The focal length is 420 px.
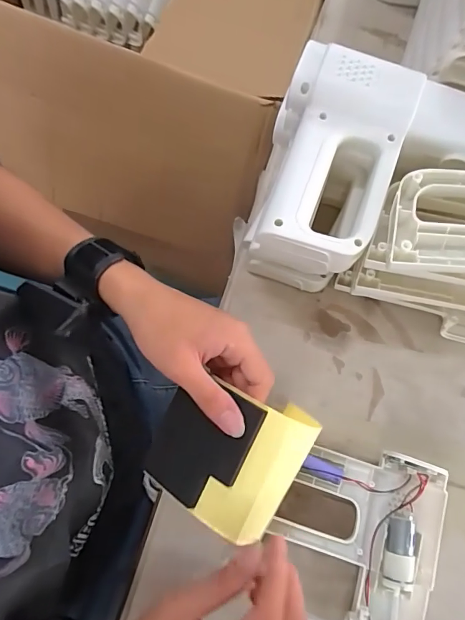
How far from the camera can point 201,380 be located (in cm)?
30.5

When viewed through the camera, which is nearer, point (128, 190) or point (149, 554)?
point (149, 554)

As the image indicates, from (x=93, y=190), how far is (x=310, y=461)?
469mm

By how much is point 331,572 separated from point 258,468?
16.4 cm

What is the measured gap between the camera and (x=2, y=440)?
304mm

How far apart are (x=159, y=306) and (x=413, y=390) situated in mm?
269

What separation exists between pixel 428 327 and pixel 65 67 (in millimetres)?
522

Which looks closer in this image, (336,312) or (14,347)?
(14,347)

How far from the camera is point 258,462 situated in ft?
0.998

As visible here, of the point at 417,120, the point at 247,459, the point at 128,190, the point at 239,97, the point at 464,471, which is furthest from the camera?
the point at 128,190

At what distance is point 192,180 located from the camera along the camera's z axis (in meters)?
0.603

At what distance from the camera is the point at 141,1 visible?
2.664 ft

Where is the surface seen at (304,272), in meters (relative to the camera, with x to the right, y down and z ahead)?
(0.074, -0.034, 0.416)

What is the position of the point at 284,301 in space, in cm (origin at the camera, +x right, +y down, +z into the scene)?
(5.8, -0.6, 44.4)

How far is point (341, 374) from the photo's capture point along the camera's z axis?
0.421 m

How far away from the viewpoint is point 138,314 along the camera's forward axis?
0.324 m

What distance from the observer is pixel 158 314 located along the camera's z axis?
32.0 cm

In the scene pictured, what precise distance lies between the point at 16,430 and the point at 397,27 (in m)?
0.610

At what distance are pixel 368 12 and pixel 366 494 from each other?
23.16 inches

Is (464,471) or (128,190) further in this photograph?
(128,190)

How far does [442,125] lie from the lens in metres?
0.342

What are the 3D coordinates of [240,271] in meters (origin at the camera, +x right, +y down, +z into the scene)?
(0.012, -0.038, 0.453)

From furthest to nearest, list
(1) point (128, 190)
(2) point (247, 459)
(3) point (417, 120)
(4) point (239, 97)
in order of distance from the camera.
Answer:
(1) point (128, 190) → (4) point (239, 97) → (3) point (417, 120) → (2) point (247, 459)
